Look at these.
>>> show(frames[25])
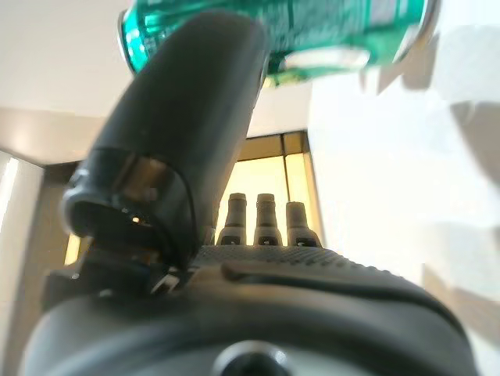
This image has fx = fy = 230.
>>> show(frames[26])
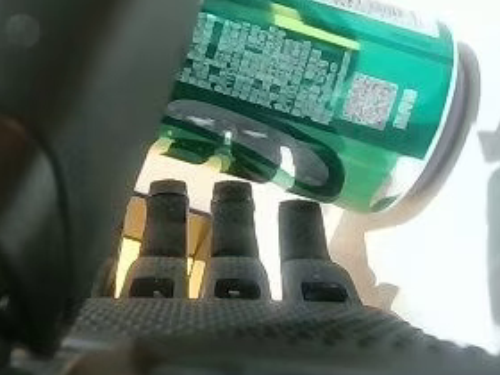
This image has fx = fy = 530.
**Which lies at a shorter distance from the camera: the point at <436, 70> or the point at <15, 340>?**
The point at <15, 340>.

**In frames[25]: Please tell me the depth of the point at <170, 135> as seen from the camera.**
2.2 inches.

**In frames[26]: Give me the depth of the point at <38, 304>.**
2.1 inches.

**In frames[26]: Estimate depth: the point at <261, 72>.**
5.5 inches.

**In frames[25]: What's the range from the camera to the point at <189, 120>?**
2.3 inches.

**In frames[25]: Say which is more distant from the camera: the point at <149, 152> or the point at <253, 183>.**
The point at <253, 183>.

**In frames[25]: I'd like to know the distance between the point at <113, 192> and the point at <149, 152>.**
0.4 inches.

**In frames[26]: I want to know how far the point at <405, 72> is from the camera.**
5.6 inches.

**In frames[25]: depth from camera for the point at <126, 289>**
2.1 inches.

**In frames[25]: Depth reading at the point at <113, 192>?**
1.9 inches.

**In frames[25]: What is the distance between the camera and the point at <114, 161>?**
2.0 inches.

